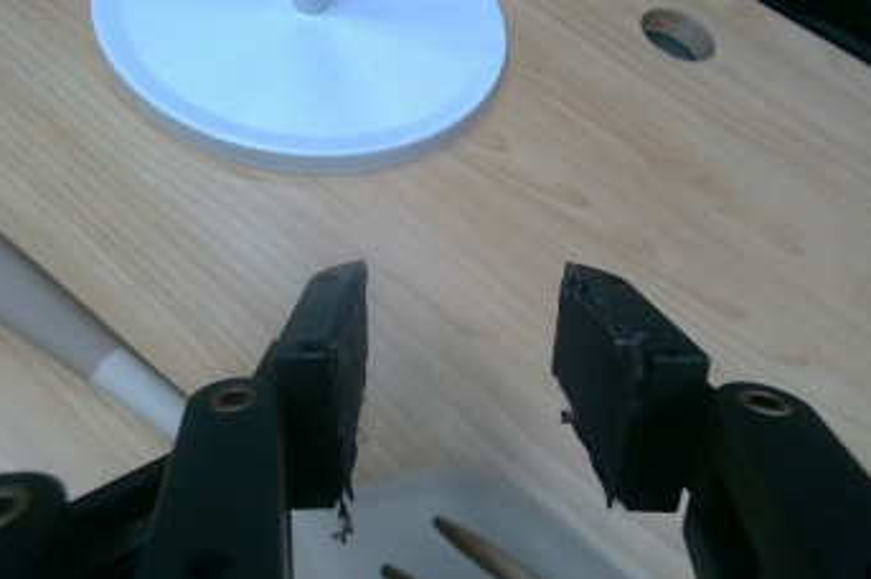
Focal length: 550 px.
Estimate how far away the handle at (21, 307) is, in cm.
19.5
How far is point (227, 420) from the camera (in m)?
0.065
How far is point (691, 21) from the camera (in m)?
0.358
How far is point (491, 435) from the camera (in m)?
0.205
